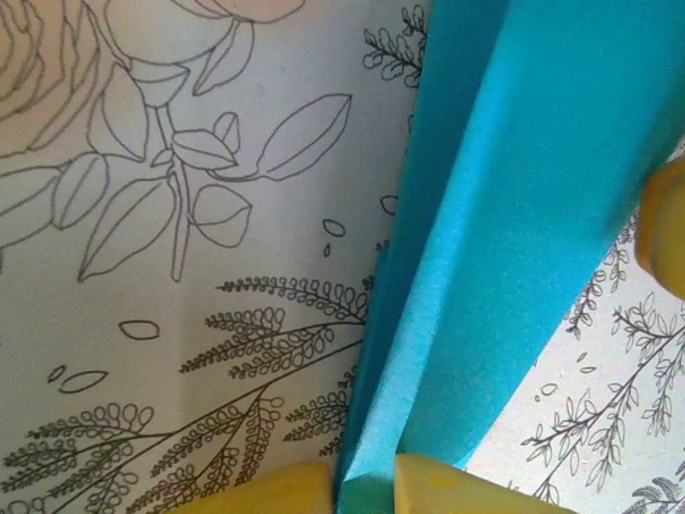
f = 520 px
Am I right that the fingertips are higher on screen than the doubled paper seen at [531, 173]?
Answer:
No.
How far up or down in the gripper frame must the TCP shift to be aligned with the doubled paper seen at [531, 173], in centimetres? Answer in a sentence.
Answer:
It's 5.1 cm up.
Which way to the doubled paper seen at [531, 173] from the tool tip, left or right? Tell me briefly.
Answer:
Right, no doubt.
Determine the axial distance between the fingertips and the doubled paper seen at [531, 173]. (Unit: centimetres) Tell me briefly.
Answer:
2.3 cm ahead.
